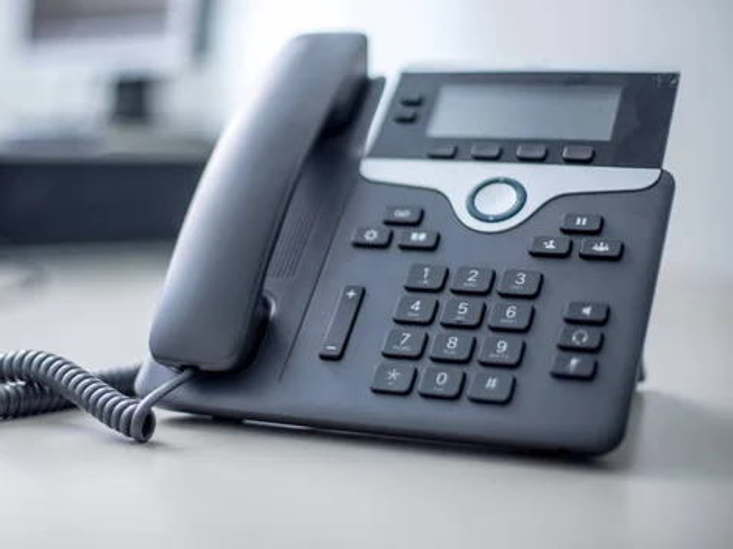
Straight-line distance, the telephone keypad at (462, 312) to the silver trim strip at (524, 173): 3.3 in.
The estimated depth of the digital display screen from the camera is 30.7 in.
Along the camera's viewing axis, the telephone keypad at (462, 312) is 27.7 in out.
Pixel (690, 283) sits 42.3 in from the camera.
The coiled telephone cord sits 29.8 in from the camera.
